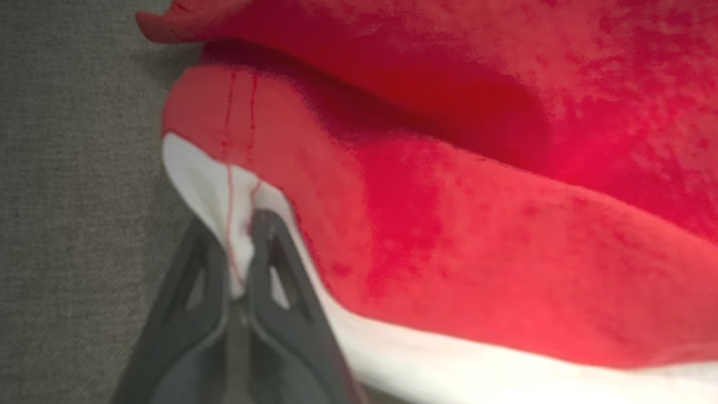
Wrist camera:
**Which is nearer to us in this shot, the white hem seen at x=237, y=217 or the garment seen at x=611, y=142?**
white hem

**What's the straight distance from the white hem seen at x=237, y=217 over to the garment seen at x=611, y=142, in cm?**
9

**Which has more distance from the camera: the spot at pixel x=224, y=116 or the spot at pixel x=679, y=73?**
spot at pixel x=679, y=73

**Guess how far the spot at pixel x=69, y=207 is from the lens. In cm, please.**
12

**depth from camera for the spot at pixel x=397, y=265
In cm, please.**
13

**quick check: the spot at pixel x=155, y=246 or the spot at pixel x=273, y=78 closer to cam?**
spot at pixel x=155, y=246

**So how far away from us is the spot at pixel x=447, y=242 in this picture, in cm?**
14

